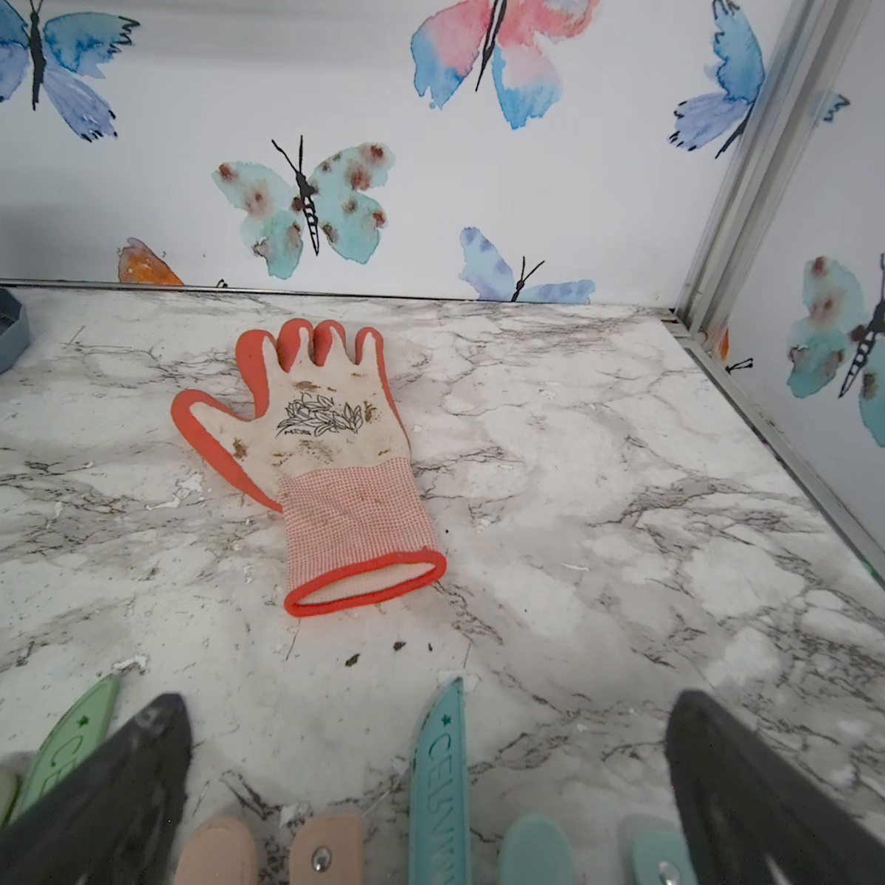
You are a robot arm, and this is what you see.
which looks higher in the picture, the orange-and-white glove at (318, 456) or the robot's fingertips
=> the orange-and-white glove at (318, 456)
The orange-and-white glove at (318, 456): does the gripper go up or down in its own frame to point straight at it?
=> down
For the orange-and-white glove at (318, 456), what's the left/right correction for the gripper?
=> 5.4 cm to the left
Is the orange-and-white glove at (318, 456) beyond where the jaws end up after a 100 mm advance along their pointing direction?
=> yes
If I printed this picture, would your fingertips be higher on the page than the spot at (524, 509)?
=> no
